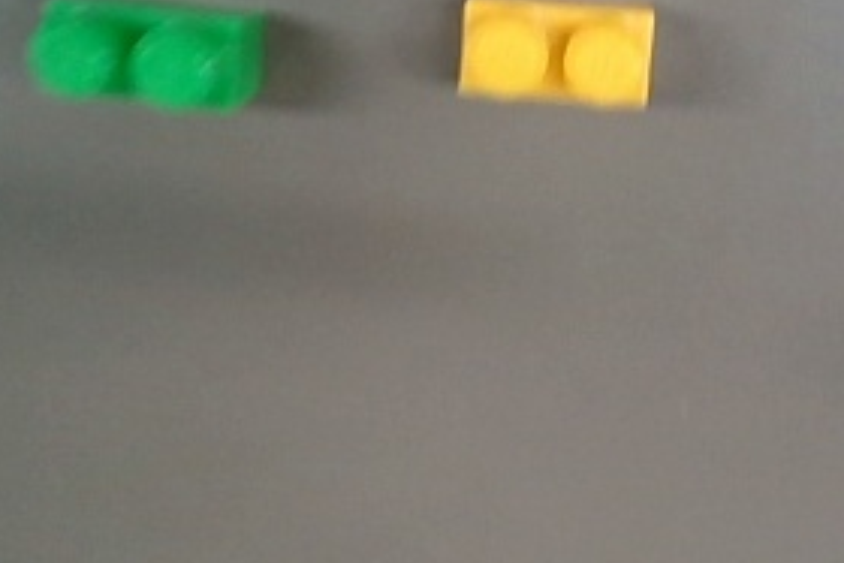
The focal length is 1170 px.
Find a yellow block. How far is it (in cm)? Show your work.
Position in the image: (541, 49)
Edge pixels: (462, 44), (648, 59)
Size in the image = √((648 − 462)² + (59 − 44)²) = 187 px
Real size ≈ 5.9 cm
Distance from the camera = focal length × real size / size in the image = 1170 × 5.9 / 187 = 36.9 cm
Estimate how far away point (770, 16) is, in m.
0.42
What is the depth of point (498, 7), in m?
0.38
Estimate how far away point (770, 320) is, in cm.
44.6
